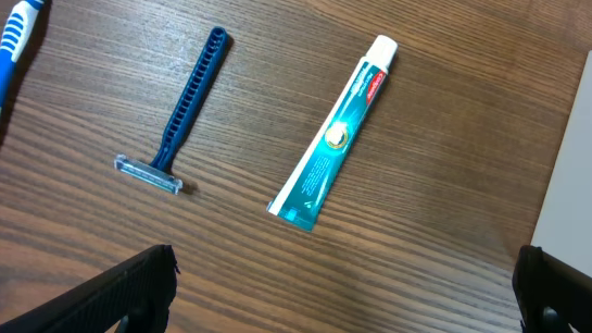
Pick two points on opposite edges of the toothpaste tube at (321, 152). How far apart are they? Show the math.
Physical size ≈ 14.2 cm
Endpoints: (288, 220), (380, 36)
Size in pixels = √((380 − 288)² + (220 − 36)²) = 206 px
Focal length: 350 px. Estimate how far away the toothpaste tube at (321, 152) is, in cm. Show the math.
Depth = focal length × physical size ÷ size in pixels = 350 × 14.2 ÷ 206 = 24.1 cm
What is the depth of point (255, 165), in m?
0.248
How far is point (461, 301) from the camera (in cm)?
26.6
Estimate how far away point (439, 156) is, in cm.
26.4
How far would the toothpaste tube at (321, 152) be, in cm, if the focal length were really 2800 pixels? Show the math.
Depth = focal length × physical size ÷ size in pixels = 2800 × 14.2 ÷ 206 = 193.0 cm
